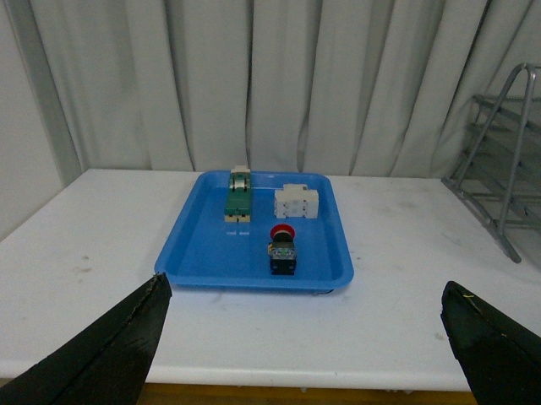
In this image, is the white block at (296, 202) narrower than 4.5 centimetres? Answer yes or no.
no

Which of the green-and-beige block at (239, 198) and the button at (282, 247) is at the front, depth-wise?
the button

What depth does the camera see the blue tray at (208, 257) at? A rough figure will do. Don't use digits.
fifty-one centimetres

